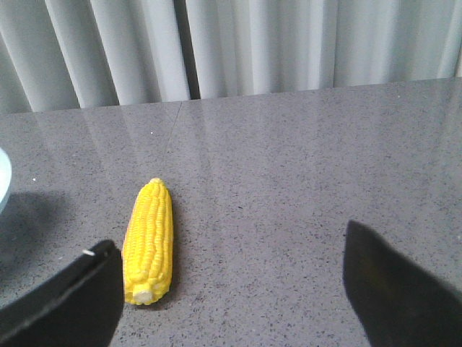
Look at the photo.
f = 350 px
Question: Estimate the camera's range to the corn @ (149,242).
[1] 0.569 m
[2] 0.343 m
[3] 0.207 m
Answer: [2]

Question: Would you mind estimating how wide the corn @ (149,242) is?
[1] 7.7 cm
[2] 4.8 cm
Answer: [2]

